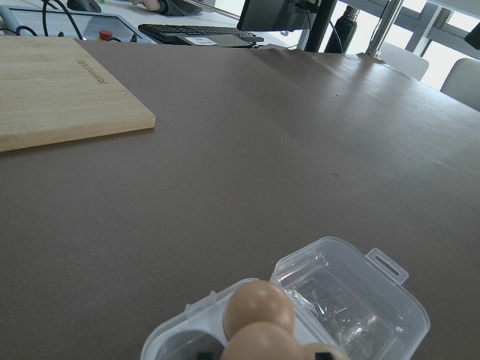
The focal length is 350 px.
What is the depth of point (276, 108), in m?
0.578
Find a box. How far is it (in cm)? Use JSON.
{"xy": [352, 304], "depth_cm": 28.4}
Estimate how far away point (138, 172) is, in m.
0.347
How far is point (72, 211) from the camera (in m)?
0.284
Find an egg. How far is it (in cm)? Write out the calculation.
Pixel: (259, 301)
Edge pixels: (224, 311), (292, 305)
Span in pixels = sqrt((292 - 224)^2 + (311 - 305)^2) = 68 px
Physical span ≈ 4.1 cm
Distance = focal length * physical span / span in pixels = 350 * 4.1 / 68 = 21.1 cm
